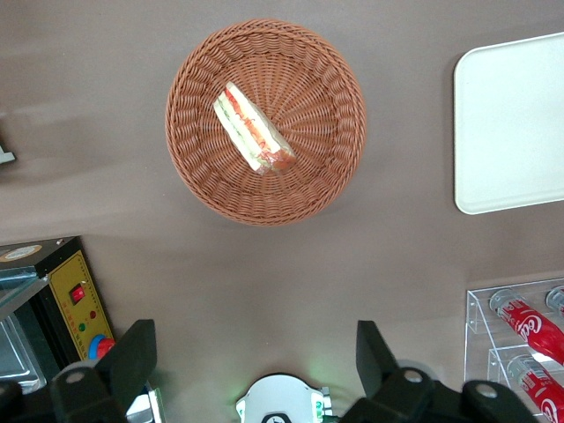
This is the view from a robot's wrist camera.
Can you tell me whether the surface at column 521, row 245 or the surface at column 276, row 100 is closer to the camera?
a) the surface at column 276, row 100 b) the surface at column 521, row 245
a) the surface at column 276, row 100
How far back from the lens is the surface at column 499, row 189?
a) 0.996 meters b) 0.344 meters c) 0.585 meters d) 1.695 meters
c) 0.585 meters
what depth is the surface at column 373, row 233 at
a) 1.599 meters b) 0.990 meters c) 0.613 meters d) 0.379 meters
c) 0.613 meters
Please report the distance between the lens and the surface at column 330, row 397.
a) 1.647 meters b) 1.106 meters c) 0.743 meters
c) 0.743 meters
